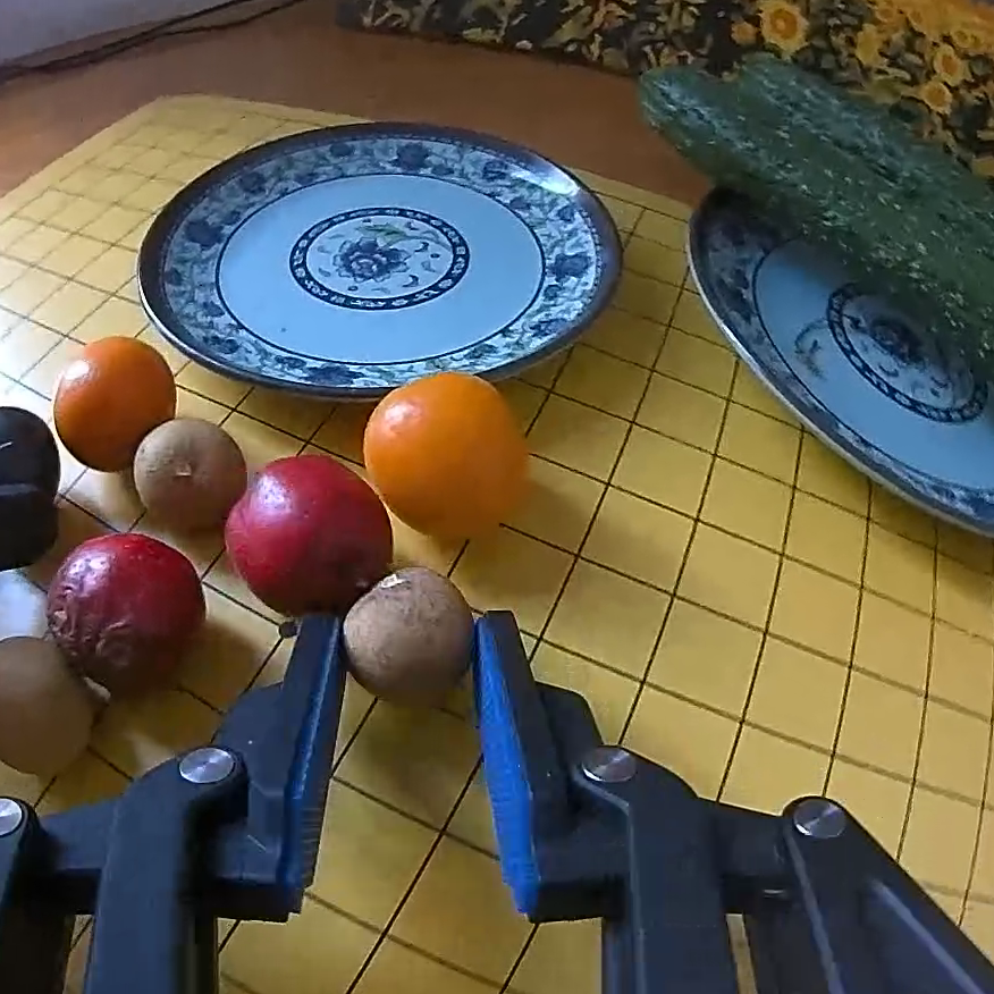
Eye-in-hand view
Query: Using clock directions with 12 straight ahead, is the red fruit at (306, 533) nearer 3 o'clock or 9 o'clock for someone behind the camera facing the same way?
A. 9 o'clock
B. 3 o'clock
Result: A
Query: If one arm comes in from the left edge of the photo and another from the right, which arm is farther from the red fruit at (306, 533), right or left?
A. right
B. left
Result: A
